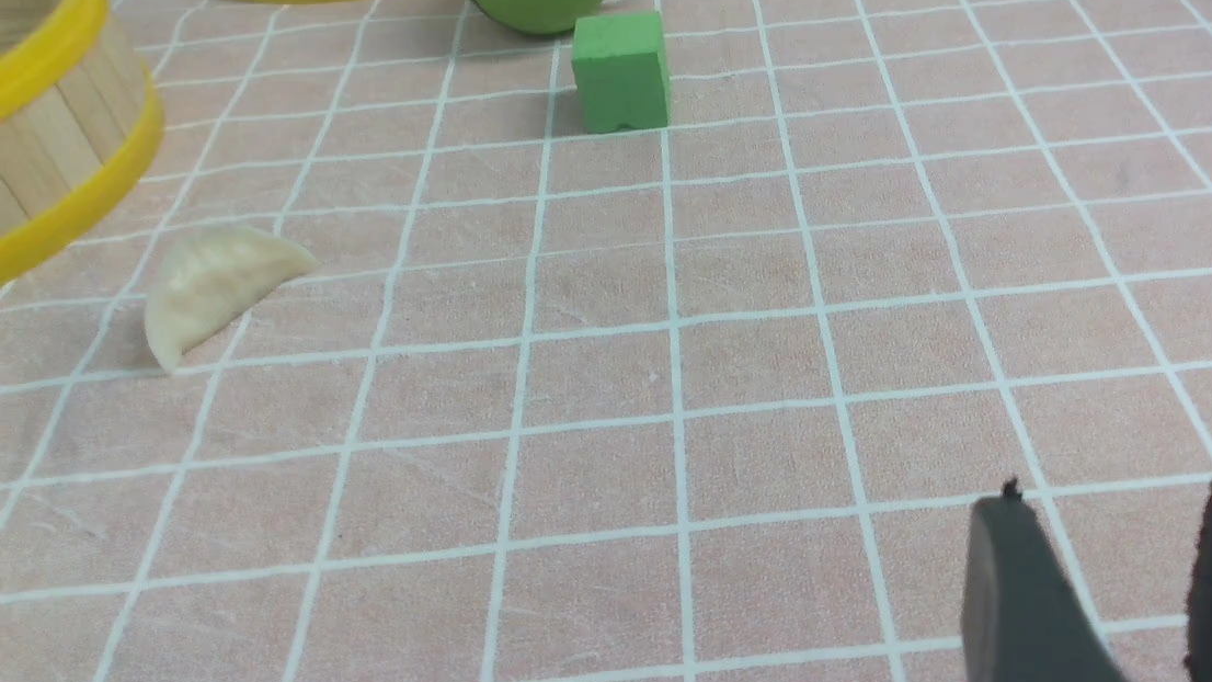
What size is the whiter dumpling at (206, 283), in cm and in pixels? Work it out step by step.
Actual size ≈ 5.0 cm
Opposite edges: (144, 329), (273, 235)
Apparent size = √((273 − 144)² + (329 − 235)²) = 160 px
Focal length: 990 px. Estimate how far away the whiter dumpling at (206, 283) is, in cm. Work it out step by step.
Distance = focal length × actual size ÷ apparent size = 990 × 5.0 ÷ 160 = 30.9 cm
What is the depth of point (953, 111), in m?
0.392
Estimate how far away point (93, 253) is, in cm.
36.9
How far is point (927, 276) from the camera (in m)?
0.325
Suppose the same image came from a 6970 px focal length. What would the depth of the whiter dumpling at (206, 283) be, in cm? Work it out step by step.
Distance = focal length × actual size ÷ apparent size = 6970 × 5.0 ÷ 160 = 217.8 cm
